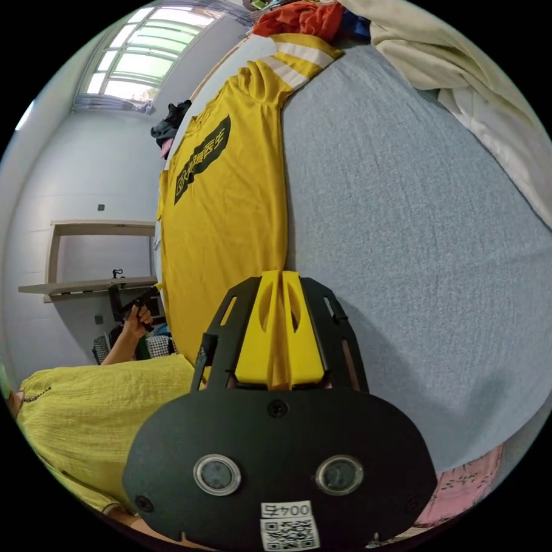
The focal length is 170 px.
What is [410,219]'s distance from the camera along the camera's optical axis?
110 mm

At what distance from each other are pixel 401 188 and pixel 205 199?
0.349 m

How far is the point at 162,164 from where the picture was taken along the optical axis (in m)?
2.189

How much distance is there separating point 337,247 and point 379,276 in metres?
0.049

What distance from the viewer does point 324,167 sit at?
15.8cm

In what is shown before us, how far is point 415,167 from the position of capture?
99 mm

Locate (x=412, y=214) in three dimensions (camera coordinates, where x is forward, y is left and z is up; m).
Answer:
(0.109, -0.114, 0.053)

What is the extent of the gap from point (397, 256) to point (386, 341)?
0.077 meters

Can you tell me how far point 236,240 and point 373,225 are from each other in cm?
19.4

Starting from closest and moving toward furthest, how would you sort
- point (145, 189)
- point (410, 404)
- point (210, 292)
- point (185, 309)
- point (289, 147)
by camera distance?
point (410, 404) → point (289, 147) → point (210, 292) → point (185, 309) → point (145, 189)

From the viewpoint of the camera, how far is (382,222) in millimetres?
127

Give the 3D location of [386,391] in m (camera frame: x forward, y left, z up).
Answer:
(0.122, -0.110, -0.115)

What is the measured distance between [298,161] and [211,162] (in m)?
0.246

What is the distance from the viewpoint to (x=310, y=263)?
0.582 ft

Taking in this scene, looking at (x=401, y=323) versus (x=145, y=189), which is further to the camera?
(x=145, y=189)

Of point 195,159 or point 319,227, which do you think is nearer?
point 319,227

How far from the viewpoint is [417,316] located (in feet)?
0.359

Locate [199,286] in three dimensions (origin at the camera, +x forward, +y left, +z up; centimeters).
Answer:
(34.9, 16.7, -2.1)

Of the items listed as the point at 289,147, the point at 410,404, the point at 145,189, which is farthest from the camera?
the point at 145,189

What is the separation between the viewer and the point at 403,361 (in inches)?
4.53

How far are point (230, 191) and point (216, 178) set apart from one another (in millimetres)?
72

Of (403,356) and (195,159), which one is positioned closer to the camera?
(403,356)

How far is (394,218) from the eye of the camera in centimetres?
12.0
